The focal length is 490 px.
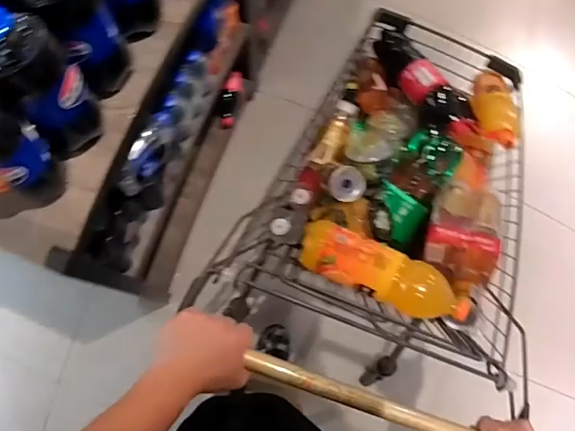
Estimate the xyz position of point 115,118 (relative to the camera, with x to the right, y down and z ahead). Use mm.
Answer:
(-271, -164, 737)

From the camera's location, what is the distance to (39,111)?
1.914ft

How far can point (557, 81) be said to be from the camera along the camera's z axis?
2.038 m

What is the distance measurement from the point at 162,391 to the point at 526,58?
2.216m

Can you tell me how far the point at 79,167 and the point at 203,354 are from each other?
0.400 meters

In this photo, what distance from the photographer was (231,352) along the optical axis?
55.0 cm

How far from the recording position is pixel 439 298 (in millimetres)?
731

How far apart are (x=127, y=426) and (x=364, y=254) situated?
17.15 inches

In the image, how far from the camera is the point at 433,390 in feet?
5.143

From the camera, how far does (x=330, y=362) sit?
4.939 feet

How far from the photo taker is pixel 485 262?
0.783m

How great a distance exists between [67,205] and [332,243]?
422 millimetres

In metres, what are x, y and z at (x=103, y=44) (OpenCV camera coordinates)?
(-0.260, -0.258, 0.640)

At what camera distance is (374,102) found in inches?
38.80

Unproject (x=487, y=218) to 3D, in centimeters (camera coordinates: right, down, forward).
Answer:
(35.1, -0.6, 80.4)

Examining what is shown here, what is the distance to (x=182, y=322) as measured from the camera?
53.8 centimetres
